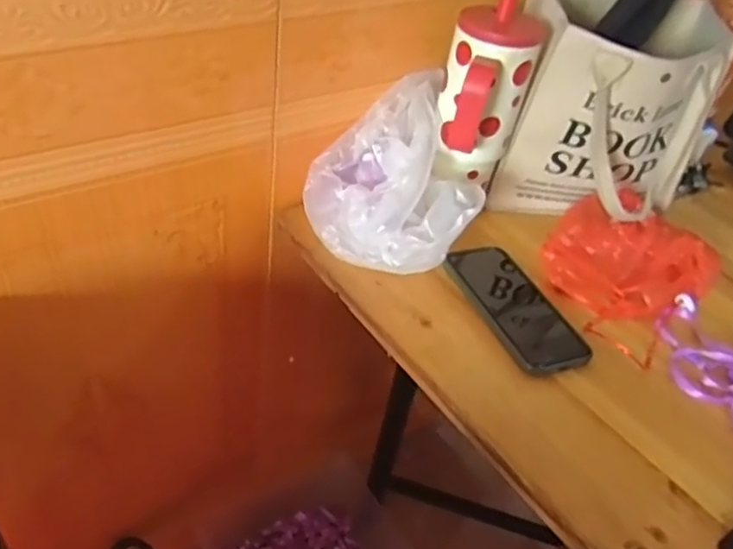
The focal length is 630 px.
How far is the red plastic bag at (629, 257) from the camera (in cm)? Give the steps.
Endpoints: (559, 220), (702, 297)
Real size: about 17.2 cm
Apparent size = sqrt((702 - 559)^2 + (297 - 220)^2) = 162 px
Depth = focal length * real size / apparent size = 630 * 17.2 / 162 = 66.9 cm
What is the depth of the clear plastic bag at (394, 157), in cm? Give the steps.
Endpoints: (303, 207), (443, 70)
Real size: about 20.7 cm
Apparent size = sqrt((443 - 303)^2 + (207 - 70)^2) = 196 px
Depth = focal length * real size / apparent size = 630 * 20.7 / 196 = 66.5 cm
